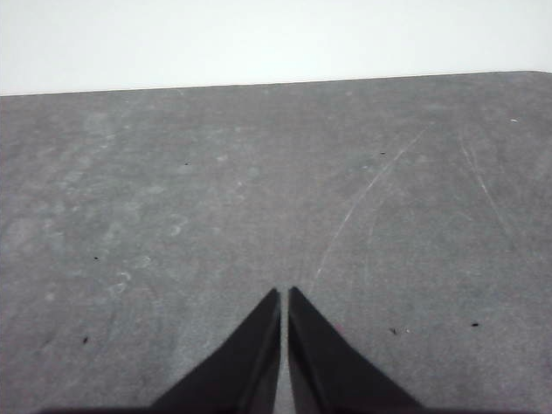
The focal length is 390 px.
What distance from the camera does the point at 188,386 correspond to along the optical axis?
0.07 metres

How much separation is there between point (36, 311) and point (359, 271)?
0.23 metres

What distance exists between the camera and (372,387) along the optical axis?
0.07 metres

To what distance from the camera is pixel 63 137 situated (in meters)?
0.53

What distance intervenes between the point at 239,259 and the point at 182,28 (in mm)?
466

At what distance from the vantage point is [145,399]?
0.718ft

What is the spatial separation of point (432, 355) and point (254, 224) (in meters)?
0.18

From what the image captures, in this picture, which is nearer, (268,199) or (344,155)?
(268,199)

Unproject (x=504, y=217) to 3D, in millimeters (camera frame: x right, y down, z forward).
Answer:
(202, 9, 347)

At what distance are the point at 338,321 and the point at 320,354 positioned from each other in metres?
0.19

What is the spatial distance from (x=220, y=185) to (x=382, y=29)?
16.70 inches

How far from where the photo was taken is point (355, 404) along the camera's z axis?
6.6cm

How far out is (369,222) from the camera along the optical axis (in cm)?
34.8

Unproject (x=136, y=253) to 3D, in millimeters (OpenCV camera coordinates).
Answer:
(-113, 38, 322)

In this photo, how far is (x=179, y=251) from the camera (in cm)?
32.4

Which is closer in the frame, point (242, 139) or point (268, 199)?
point (268, 199)

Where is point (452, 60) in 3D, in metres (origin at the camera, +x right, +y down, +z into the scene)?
(0.305, -0.253, 0.679)

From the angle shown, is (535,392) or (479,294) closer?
(535,392)

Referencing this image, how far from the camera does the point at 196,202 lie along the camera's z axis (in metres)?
0.39

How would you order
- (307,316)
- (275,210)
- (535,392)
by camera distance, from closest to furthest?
(307,316) < (535,392) < (275,210)

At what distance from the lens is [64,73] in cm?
65.8

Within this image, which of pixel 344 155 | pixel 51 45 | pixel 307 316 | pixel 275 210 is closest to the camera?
pixel 307 316

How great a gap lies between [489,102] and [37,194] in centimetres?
60.0
